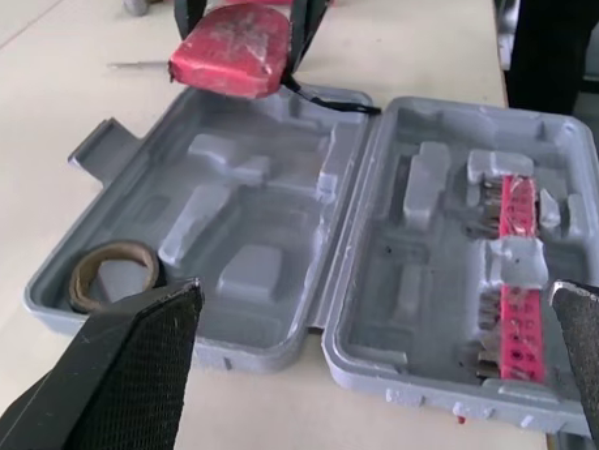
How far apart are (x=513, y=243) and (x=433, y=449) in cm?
10.4

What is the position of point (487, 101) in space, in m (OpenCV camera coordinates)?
(0.129, -0.085, 0.351)

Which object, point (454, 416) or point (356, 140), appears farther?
point (356, 140)

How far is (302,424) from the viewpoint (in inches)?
7.47

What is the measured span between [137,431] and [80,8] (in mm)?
485

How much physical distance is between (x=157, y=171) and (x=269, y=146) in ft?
0.218

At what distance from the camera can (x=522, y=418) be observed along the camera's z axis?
0.576 ft

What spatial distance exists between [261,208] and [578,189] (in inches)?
6.61

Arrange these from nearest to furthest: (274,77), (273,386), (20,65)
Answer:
(273,386) < (274,77) < (20,65)

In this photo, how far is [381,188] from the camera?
26.5 centimetres

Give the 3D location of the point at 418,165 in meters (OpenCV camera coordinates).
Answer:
(0.064, -0.032, 0.276)

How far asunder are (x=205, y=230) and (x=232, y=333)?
5.9 centimetres

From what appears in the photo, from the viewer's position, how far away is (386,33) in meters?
0.433

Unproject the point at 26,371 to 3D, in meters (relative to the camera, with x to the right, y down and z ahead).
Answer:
(-0.110, 0.059, 0.209)

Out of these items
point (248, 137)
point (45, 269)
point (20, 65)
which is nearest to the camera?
point (45, 269)

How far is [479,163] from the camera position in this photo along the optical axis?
27.5 cm

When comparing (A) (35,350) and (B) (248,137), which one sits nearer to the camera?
(A) (35,350)

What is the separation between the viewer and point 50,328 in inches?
8.58

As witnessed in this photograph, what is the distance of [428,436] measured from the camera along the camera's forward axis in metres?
0.184

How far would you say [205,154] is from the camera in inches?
11.40

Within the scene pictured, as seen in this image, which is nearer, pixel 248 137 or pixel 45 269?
pixel 45 269

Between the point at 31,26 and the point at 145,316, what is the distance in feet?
1.492

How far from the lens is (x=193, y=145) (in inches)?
11.57
